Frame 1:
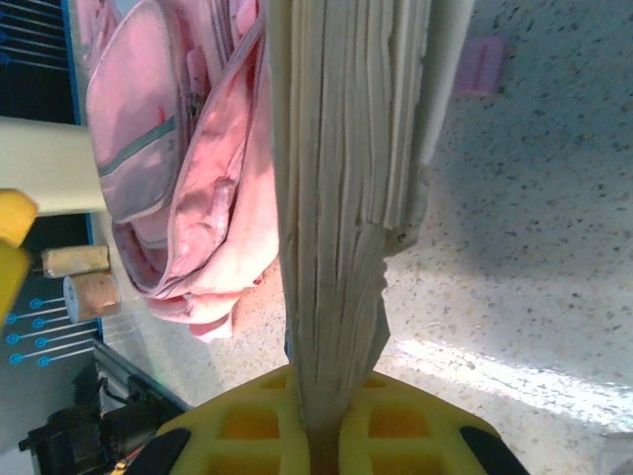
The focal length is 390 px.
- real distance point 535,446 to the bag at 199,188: 0.24 metres
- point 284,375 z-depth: 0.08 metres
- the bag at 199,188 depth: 0.25 metres
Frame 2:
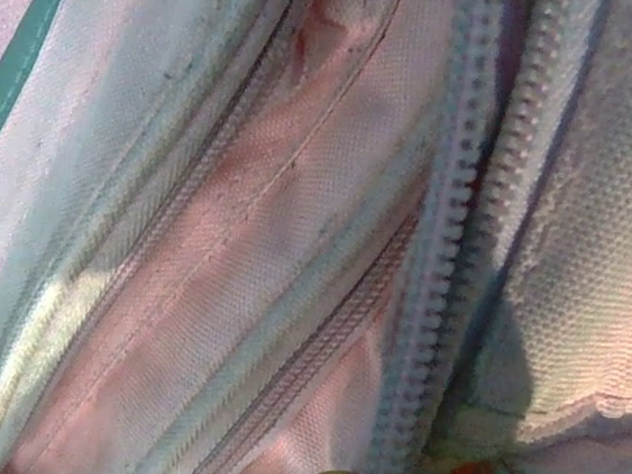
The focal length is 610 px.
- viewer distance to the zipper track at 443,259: 0.06 metres
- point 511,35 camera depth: 0.06 metres
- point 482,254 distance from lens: 0.06 metres
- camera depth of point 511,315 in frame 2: 0.07 metres
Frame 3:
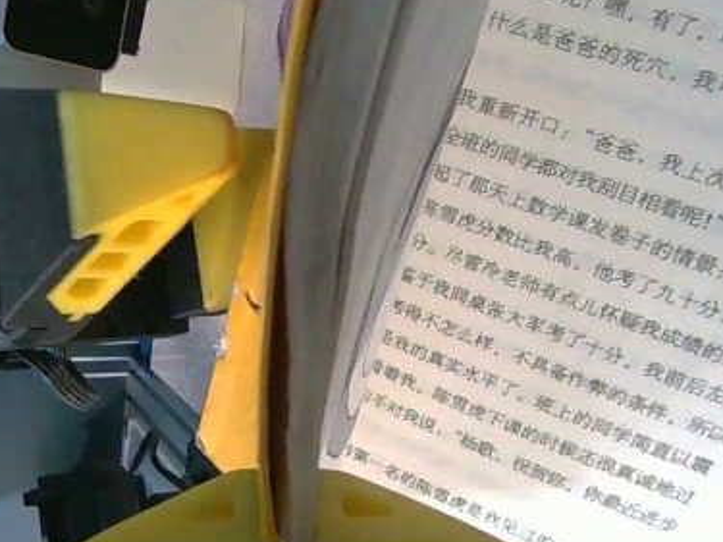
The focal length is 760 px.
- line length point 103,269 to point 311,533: 0.11 metres
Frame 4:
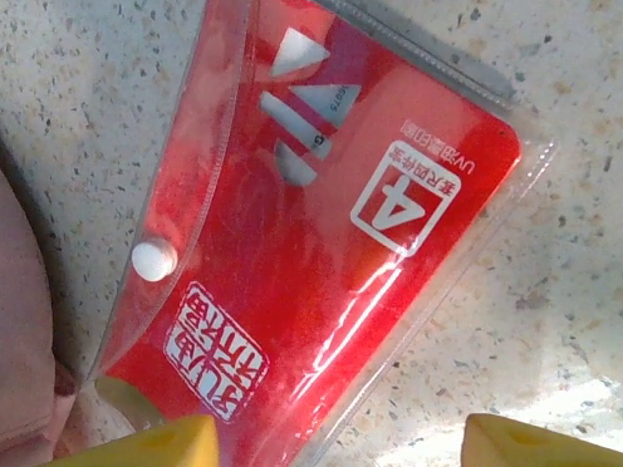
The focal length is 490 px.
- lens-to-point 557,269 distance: 0.10 metres
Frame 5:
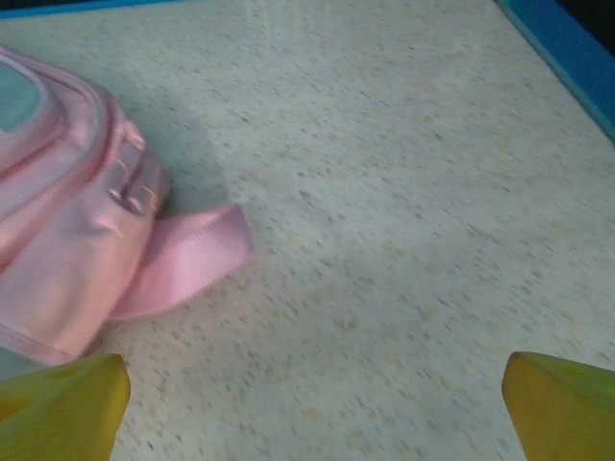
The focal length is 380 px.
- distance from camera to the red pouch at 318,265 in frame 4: 0.12 metres
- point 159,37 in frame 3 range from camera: 0.56 metres
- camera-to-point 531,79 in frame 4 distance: 0.10 metres
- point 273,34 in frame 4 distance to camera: 0.11 metres
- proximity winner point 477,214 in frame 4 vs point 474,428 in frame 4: point 474,428 in frame 4
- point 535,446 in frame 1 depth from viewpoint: 0.19 metres
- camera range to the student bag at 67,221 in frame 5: 0.16 metres
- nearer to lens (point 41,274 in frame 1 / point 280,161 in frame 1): point 280,161 in frame 1
